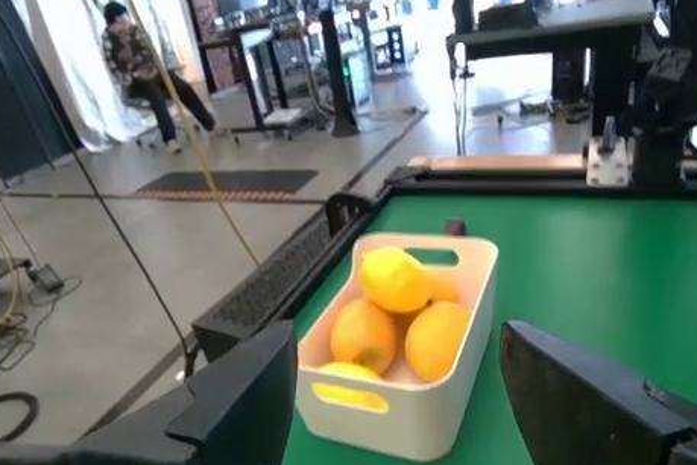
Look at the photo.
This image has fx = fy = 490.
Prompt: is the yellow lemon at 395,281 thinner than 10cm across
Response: yep

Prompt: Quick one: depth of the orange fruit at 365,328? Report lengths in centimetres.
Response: ~40.8cm

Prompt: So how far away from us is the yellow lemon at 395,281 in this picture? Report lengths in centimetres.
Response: ~40.6cm

